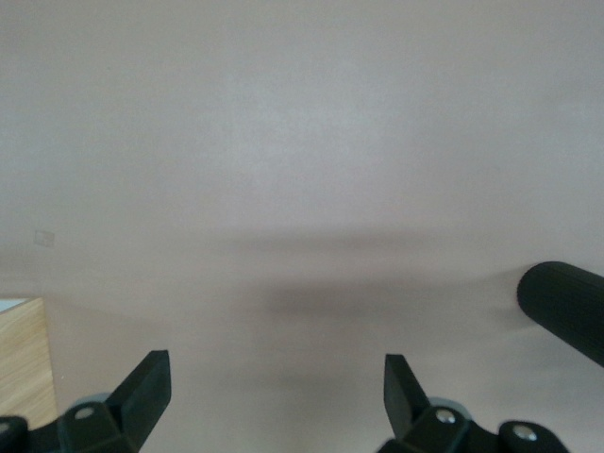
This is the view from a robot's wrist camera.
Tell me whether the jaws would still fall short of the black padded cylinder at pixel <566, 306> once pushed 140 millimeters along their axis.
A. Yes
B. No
A
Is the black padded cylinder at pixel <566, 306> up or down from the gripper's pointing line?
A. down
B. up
A
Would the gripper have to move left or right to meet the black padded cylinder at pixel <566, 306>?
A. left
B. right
B
